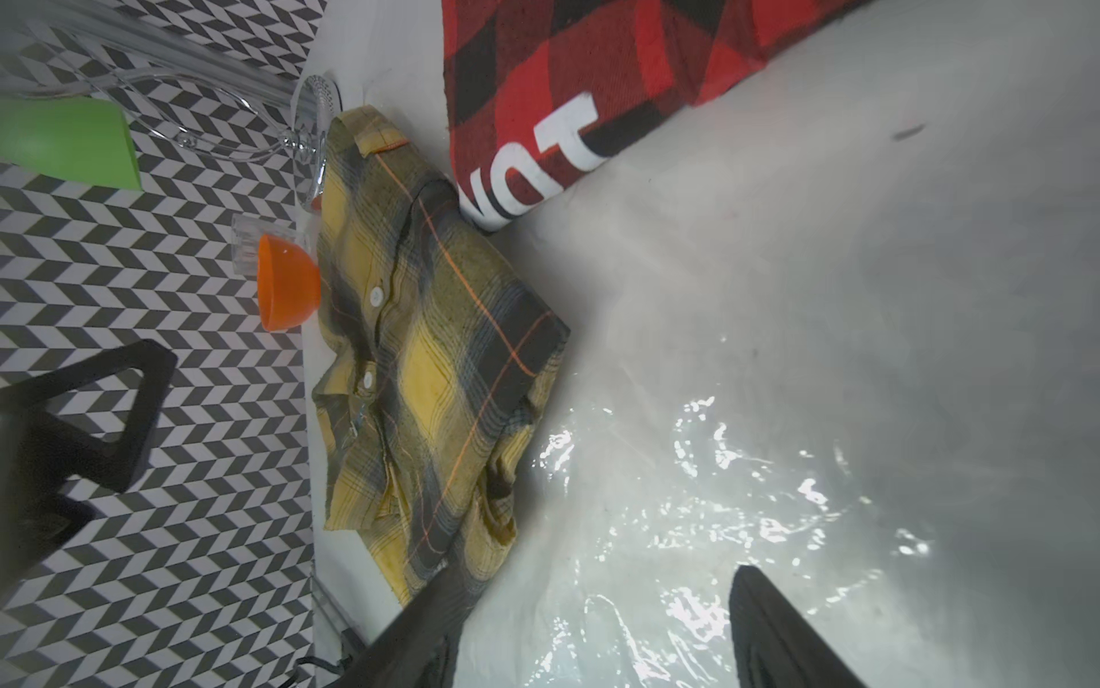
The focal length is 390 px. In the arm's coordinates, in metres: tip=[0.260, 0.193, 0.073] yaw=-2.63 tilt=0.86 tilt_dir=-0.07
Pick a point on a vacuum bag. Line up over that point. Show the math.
Vacuum bag: at (714, 477)
Where the gripper would land: (684, 495)
Gap right in the picture ≈ 0.010 m
Gap up in the picture ≈ 0.009 m
Picture right, in the arm's axes = (cos(yaw), sin(yaw)) = (cos(-2.63), sin(-2.63)) = (-0.872, -0.490)
Picture up, in the arm's axes = (-sin(yaw), cos(yaw)) = (0.490, -0.872)
Move = gap right × picture right + gap up × picture up = 0.010 × (-0.872, -0.490) + 0.009 × (0.490, -0.872) = (-0.004, -0.013) m
Target = tip + move = (0.260, 0.193) + (-0.004, -0.013) = (0.256, 0.180) m
Distance to move = √((-0.004)² + (-0.013)²) = 0.014 m
Lined up before moving (within 0.02 m)? 0.014 < 0.02, so yes
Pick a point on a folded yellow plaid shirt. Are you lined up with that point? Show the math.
Folded yellow plaid shirt: at (440, 369)
Where the gripper would land: (684, 495)
Gap right in the picture ≈ -0.123 m
Gap up in the picture ≈ 0.036 m
Picture right, in the arm's axes = (cos(yaw), sin(yaw)) = (cos(-2.63), sin(-2.63)) = (-0.872, -0.490)
Picture up, in the arm's axes = (-sin(yaw), cos(yaw)) = (0.490, -0.872)
Move = gap right × picture right + gap up × picture up = -0.123 × (-0.872, -0.490) + 0.036 × (0.490, -0.872) = (0.125, 0.029) m
Target = tip + move = (0.260, 0.193) + (0.125, 0.029) = (0.385, 0.222) m
Distance to move = √(0.125² + 0.029²) = 0.128 m
Lined up (within 0.02 m)? 0.128 ≥ 0.02, so no
